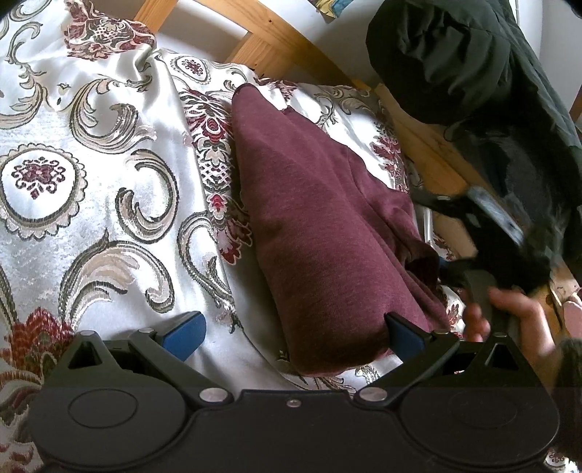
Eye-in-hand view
Q1. Point to a maroon knit garment.
A1. 312,218

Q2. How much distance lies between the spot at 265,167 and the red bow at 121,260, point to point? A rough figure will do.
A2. no red bow in view

Q3. Does the camera see the spot at 450,250 at a greater distance than the spot at 246,33?
A3. yep

Q4. Compute the depth of the patterned white bedspread at 108,181 in camera coordinates. A rough figure will do.
A4. approximately 13 centimeters

